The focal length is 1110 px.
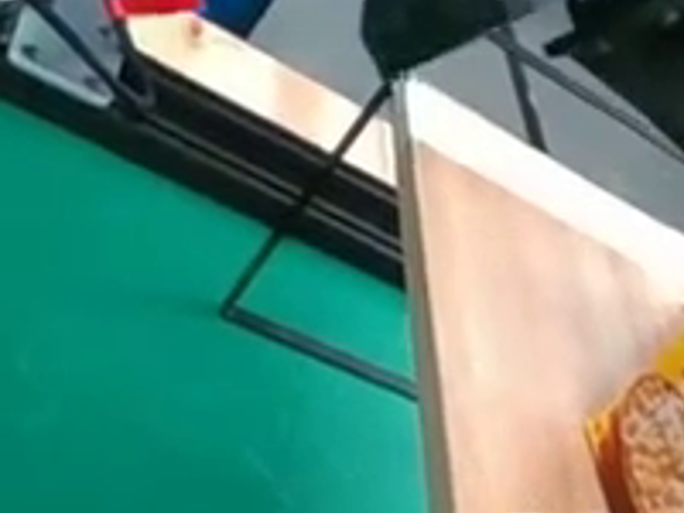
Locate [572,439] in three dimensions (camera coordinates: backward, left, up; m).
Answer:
(-0.330, -0.070, -0.055)

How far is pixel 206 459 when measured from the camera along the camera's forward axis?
1.478 feet

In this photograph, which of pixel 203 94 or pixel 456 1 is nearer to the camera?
pixel 456 1

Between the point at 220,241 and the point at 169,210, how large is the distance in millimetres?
28

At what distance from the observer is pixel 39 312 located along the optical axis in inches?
18.23

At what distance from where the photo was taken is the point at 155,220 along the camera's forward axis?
550 mm

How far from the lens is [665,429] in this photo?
30.7 cm

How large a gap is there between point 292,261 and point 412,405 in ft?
0.323

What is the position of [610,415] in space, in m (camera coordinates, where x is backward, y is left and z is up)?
(-0.339, -0.084, -0.049)

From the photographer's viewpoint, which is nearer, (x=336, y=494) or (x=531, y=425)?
(x=531, y=425)

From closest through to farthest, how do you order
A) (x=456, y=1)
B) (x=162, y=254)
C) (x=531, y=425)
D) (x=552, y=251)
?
(x=456, y=1), (x=531, y=425), (x=552, y=251), (x=162, y=254)

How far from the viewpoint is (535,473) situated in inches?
12.02

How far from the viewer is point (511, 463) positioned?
30.3 cm

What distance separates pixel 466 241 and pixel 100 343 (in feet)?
0.558

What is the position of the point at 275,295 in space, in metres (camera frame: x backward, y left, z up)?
(-0.556, 0.031, -0.020)

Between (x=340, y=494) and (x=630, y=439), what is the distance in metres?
0.187

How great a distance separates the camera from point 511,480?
0.973ft

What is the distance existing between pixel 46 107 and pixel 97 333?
138mm

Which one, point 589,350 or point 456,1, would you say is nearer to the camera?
point 456,1

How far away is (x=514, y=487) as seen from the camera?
0.971 feet

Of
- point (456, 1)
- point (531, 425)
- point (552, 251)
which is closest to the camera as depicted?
point (456, 1)

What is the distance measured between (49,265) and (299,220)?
0.148 meters

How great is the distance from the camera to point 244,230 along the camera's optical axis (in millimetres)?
582
